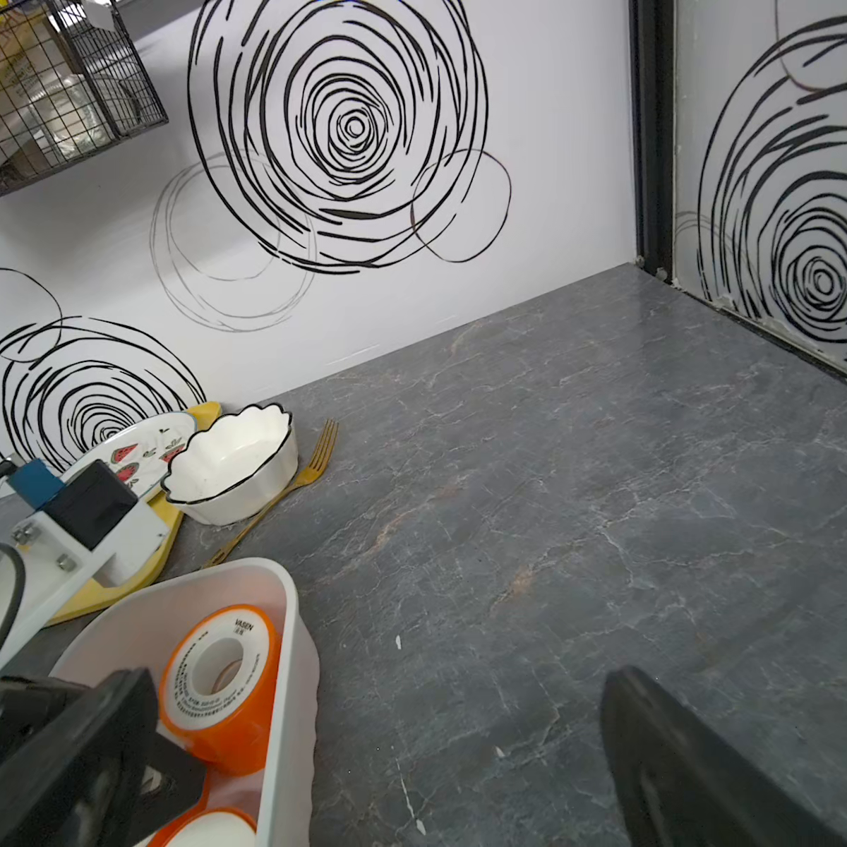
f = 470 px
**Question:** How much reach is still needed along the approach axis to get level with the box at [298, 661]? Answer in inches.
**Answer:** 4.2 in

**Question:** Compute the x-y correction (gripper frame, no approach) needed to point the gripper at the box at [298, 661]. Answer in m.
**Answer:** left 0.042 m / down 0.128 m

